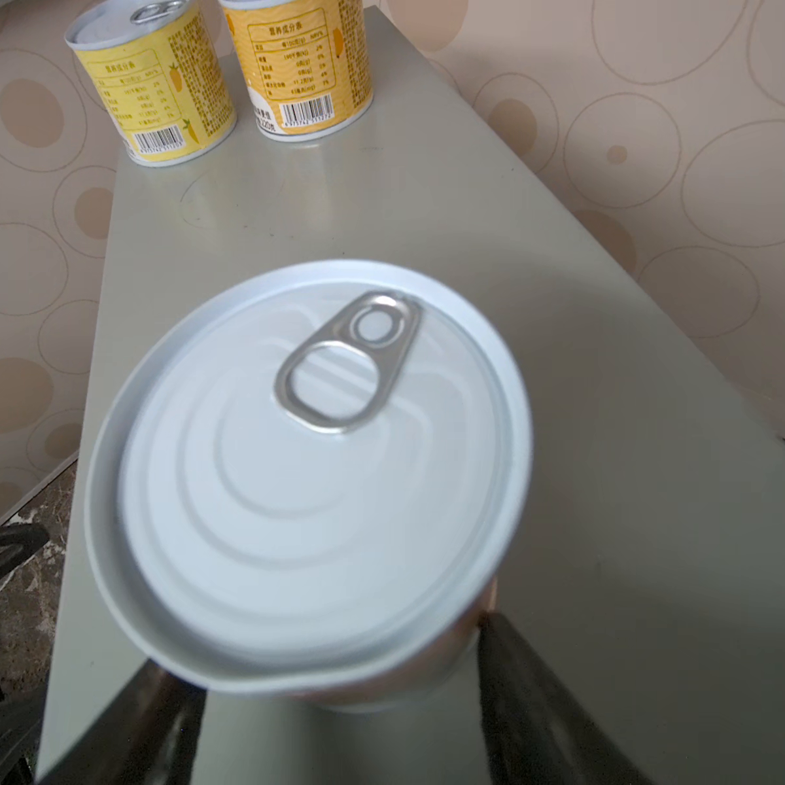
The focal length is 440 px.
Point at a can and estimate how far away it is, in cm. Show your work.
Location: (144, 50)
Opposite edges: (104, 104), (211, 45)
Span in the image = √((211 - 104)² + (104 - 45)²) = 122 px
Actual span ≈ 6.8 cm
Depth = focal length · actual span / span in the image = 440 · 6.8 / 122 = 24.5 cm
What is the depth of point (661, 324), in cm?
14.3
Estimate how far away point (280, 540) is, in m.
0.07
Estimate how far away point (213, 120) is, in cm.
26.5
